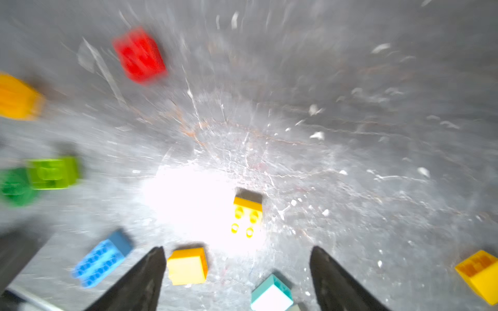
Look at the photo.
(1) A point further along the ray from the square yellow brick at [187, 264] past the light-blue plastic brick at [106, 256] lies on which side of the light-blue plastic brick at [106, 256], right or left?
Solution: left
(2) Which way could the light-blue plastic brick at [106, 256] slide in the image and risk hitting the square yellow brick at [187, 264], left or right?
Solution: right
